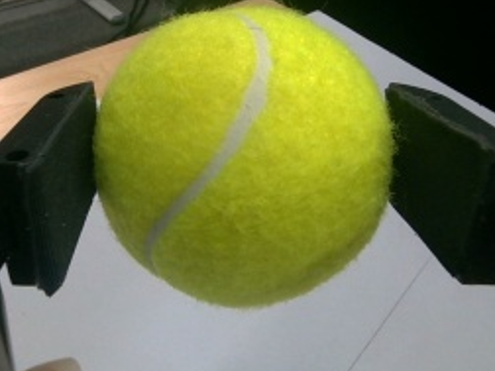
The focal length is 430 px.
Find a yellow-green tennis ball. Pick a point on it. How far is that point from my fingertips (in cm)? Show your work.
Where the fingertips would meet: at (230, 131), depth ≈ 10.8 cm
Yellow-green tennis ball: at (242, 140), depth ≈ 6.8 cm
Ahead = object depth - fingertip depth = 6.8 - 10.8 = -4.0 cm
Right of the fingertips ≈ 0.0 cm
Down from the fingertips ≈ 0.3 cm
Straight-line distance = sqrt(ahead^2 + right^2 + down^2) = sqrt((-4.0)^2 + 0.0^2 + 0.3^2) = 4.0 cm
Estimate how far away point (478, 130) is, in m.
0.082
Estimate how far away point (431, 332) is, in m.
0.295
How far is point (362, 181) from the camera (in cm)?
7.8
